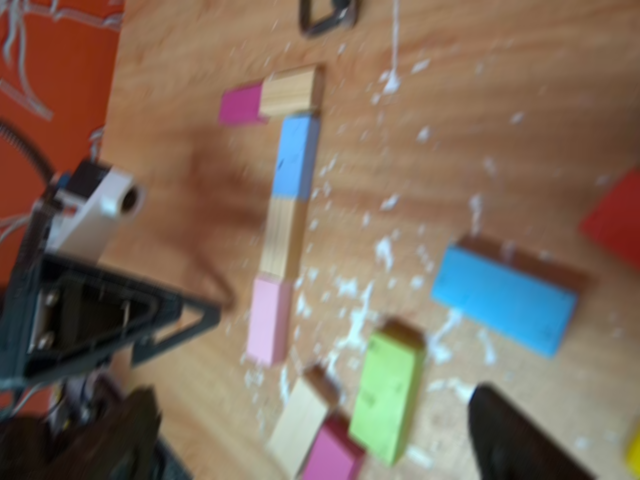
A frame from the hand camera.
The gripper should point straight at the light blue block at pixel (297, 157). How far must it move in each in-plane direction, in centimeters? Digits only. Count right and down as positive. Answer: [-1.6, -0.9]
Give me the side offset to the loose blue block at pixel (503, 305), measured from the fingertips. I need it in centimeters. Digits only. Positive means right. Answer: 8.9
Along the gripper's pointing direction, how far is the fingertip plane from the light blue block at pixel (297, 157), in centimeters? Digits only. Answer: 18.7
